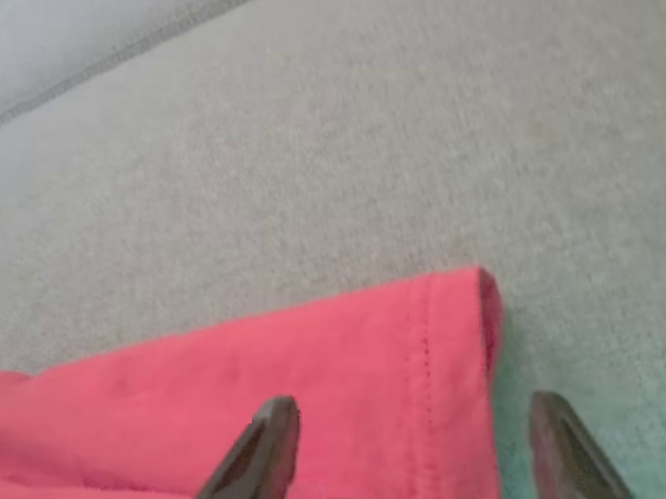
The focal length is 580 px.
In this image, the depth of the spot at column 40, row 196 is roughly 29.1 cm.
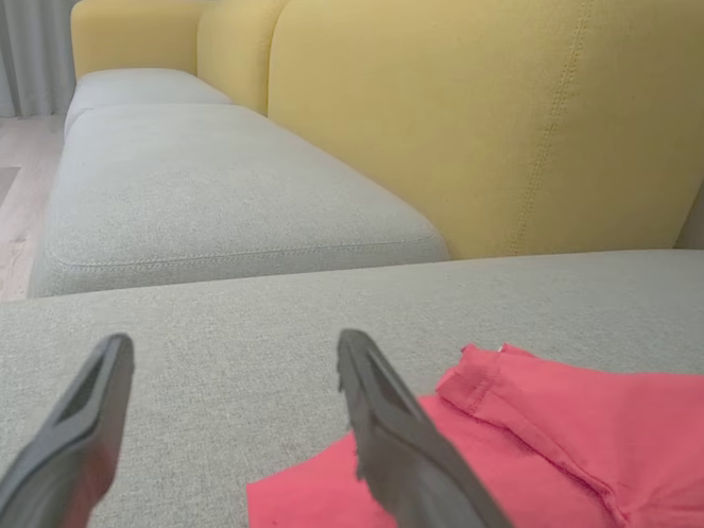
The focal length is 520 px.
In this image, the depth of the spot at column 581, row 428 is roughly 25.7 cm.
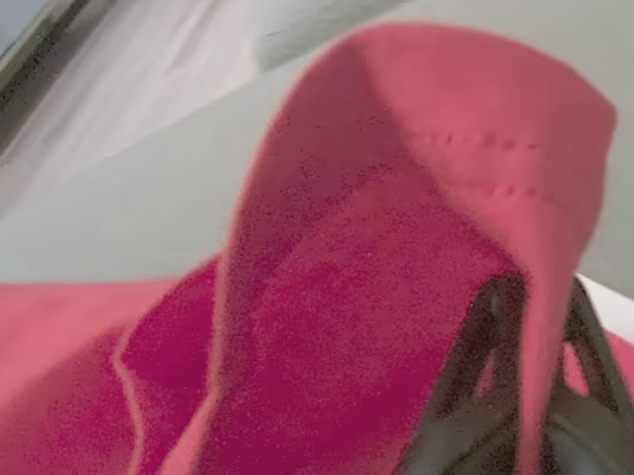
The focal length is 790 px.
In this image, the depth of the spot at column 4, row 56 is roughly 270.8 cm.
